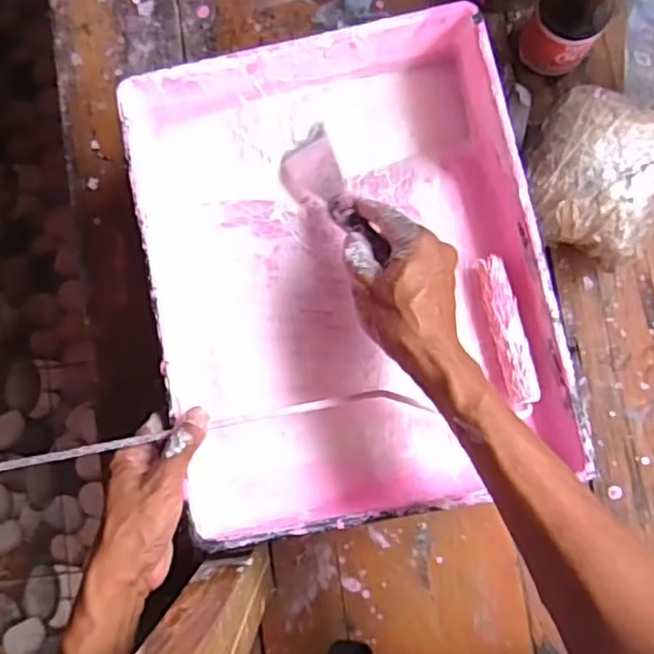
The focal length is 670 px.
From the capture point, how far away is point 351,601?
0.55 meters

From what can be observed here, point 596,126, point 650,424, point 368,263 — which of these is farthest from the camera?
point 650,424

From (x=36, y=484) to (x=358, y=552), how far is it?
956 mm

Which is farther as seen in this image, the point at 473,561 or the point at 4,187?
the point at 4,187

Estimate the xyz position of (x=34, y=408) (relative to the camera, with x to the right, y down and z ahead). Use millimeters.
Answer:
(-591, 163, 1319)

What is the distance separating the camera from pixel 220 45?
0.58 meters

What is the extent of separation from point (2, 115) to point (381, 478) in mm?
1201

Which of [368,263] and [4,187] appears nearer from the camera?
[368,263]

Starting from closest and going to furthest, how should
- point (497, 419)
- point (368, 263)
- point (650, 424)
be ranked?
point (497, 419), point (368, 263), point (650, 424)

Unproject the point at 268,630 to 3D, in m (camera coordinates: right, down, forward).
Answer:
(-0.049, 0.246, 0.549)

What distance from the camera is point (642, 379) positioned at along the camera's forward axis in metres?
0.55

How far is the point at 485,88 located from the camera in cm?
49.1

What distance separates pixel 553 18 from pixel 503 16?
8.5 cm

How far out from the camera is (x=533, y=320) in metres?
0.49

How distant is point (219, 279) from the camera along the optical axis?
1.692ft

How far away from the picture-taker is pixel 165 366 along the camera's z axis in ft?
1.53

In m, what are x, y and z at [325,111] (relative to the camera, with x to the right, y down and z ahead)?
(-0.002, -0.177, 0.545)

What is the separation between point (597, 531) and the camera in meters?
0.35

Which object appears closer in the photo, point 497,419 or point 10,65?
point 497,419

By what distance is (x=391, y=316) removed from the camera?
0.41 meters

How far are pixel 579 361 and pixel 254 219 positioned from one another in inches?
11.28

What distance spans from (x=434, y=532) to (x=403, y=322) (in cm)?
22.6

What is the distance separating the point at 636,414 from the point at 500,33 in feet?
1.10
